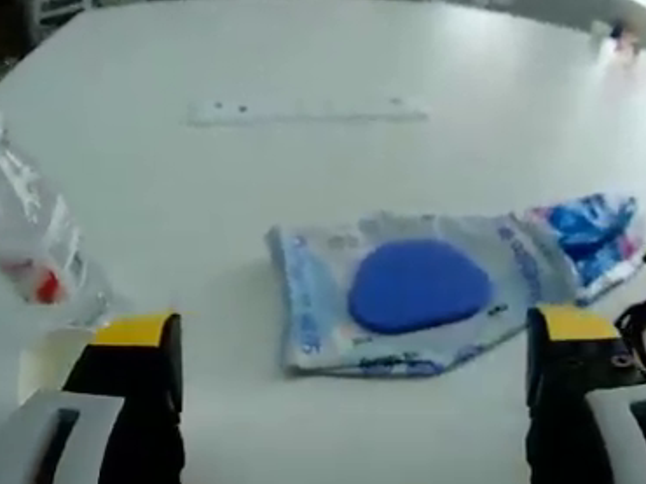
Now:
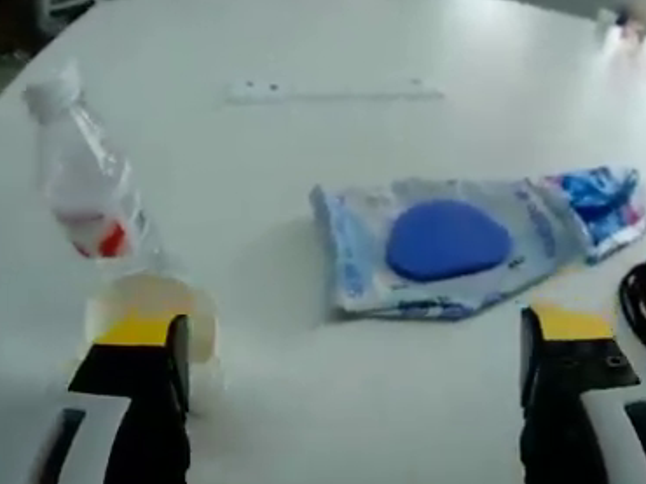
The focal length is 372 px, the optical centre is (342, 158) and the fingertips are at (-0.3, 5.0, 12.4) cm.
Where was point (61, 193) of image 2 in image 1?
[0, 235]
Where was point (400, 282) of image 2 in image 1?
[364, 335]
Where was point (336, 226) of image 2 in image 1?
[291, 272]
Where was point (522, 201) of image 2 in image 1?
[506, 239]
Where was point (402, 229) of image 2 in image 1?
[367, 274]
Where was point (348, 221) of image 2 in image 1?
[307, 264]
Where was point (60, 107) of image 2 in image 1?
out of view
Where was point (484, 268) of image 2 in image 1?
[459, 318]
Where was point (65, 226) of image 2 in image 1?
[2, 270]
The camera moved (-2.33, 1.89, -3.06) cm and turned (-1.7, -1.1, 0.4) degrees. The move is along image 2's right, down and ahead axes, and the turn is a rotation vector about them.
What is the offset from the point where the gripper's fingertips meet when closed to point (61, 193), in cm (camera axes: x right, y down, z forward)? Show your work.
In image 1: (0, 235)
Lens distortion: too large to triangulate
Depth by eye ≈ 15.4 cm
Right of the camera ≈ -14.8 cm
Down from the camera ≈ 1.8 cm
Offset = (right, down, depth) - fingertips = (-14.8, 1.8, 15.4) - (-0.3, 5.0, 12.4) = (-14.5, -3.2, 3.0) cm
If I closed now, would that point be between the fingertips? no
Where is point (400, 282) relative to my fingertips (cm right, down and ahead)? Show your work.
In image 1: (364, 335)
Lens distortion: too large to triangulate
Depth by eye ≈ 26.1 cm
Right of the camera ≈ 4.3 cm
Down from the camera ≈ 9.1 cm
Offset = (right, down, depth) - fingertips = (4.3, 9.1, 26.1) - (-0.3, 5.0, 12.4) = (4.6, 4.1, 13.7) cm
If I closed now, would that point be between the fingertips? no
